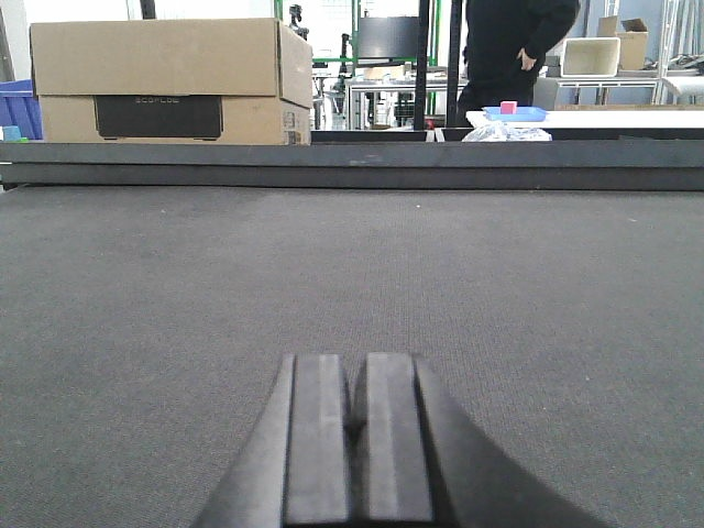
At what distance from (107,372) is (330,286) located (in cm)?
23.1

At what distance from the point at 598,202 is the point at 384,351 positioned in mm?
552

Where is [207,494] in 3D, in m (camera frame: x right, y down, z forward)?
(-0.081, 0.140, 0.309)

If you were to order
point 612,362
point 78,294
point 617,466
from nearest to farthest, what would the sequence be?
point 617,466 → point 612,362 → point 78,294

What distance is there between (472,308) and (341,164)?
0.50 metres

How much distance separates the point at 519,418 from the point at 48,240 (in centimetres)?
65.0

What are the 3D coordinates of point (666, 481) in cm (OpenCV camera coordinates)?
(17.7, 13.2, 30.8)

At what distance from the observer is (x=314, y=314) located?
1.695 ft

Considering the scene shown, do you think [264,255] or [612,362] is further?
[264,255]

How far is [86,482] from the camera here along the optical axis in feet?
1.05

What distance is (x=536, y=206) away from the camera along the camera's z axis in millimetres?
839

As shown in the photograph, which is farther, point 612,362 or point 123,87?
point 123,87

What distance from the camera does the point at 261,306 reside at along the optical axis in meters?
0.53

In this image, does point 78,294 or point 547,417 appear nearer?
point 547,417

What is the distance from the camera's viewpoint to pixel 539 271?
1.976 ft

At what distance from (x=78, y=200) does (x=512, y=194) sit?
730mm

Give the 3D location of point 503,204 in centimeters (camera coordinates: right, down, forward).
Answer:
(23.8, -6.7, 85.7)

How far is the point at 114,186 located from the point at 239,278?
0.55 meters

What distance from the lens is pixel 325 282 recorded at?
0.59 m

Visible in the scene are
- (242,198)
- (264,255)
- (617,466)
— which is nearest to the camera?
(617,466)

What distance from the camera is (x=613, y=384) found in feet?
1.31

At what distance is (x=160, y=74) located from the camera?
0.98m

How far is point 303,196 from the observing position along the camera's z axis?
931mm
